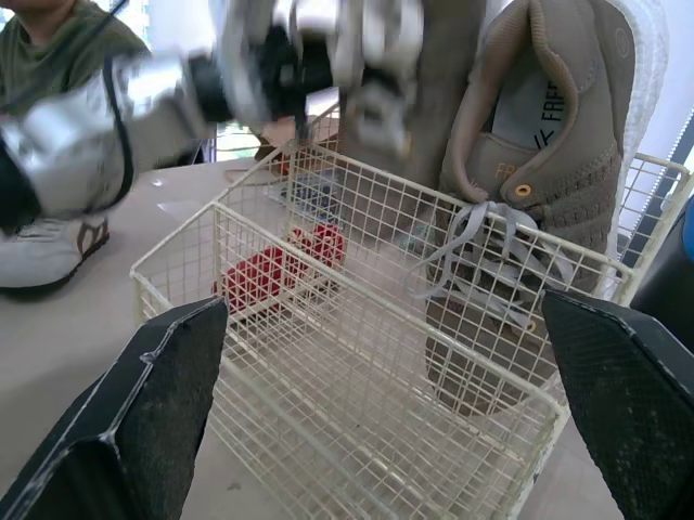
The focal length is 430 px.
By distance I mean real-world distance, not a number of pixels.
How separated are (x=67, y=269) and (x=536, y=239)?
16.76 inches

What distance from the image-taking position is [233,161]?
0.836 metres

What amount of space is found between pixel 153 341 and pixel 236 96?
8.50 inches

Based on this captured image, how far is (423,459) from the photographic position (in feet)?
0.993

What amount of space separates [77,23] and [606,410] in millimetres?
1137

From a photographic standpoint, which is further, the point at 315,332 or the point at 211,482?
the point at 315,332

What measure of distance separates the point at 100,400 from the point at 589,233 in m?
0.245

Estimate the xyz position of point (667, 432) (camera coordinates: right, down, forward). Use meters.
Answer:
(0.047, 0.025, 0.061)

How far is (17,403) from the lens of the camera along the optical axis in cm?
29.9

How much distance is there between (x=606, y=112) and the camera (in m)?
0.208

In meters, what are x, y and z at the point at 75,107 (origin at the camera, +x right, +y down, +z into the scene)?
(-0.163, -0.093, 0.251)

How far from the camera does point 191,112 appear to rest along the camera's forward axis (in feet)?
0.873

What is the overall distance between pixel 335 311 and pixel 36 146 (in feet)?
0.939

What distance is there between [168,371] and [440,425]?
303 millimetres

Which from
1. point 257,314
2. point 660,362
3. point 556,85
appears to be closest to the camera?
point 660,362

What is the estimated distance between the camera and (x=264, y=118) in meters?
0.262

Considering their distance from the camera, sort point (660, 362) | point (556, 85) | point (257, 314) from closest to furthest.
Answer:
point (660, 362)
point (556, 85)
point (257, 314)

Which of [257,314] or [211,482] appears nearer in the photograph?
[211,482]

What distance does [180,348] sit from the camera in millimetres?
75

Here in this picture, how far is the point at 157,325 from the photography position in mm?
76

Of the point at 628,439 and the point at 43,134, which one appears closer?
the point at 628,439

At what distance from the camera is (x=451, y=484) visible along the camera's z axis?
0.285 meters

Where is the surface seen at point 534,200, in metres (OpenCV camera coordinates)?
(0.105, -0.035, 0.236)
